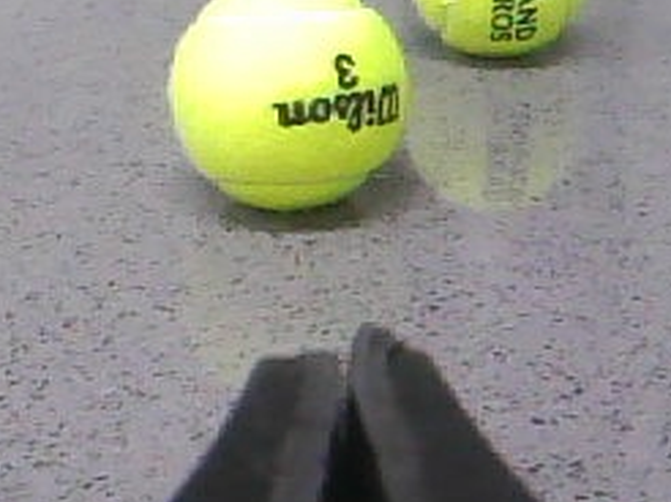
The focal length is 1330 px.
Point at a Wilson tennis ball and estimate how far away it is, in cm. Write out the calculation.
Location: (287, 75)
Endpoints: (204, 8), (370, 174)
Size in pixels = sqrt((370 - 204)^2 + (174 - 8)^2) = 235 px
True size ≈ 6.6 cm
Depth = focal length * true size / size in pixels = 1330 * 6.6 / 235 = 37.4 cm
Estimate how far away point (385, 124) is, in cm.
36.9
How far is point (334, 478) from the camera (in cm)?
10.2
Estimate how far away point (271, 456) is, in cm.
9.8
